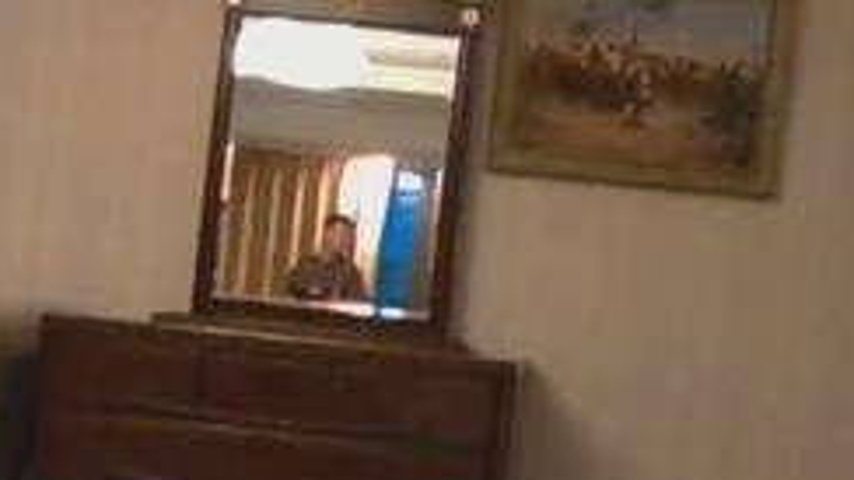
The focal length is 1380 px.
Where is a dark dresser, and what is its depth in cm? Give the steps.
Position in the image: (344, 450)
Edge pixels: (41, 422), (501, 465)
Span in the image = sqrt((501 - 41)^2 + (465 - 422)^2) = 462 px
Actual span: about 108.6 cm
Distance from the camera = focal length * actual span / span in the image = 1380 * 108.6 / 462 = 324.4 cm
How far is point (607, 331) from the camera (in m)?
3.672
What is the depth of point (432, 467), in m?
3.214
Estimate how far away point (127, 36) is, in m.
3.684
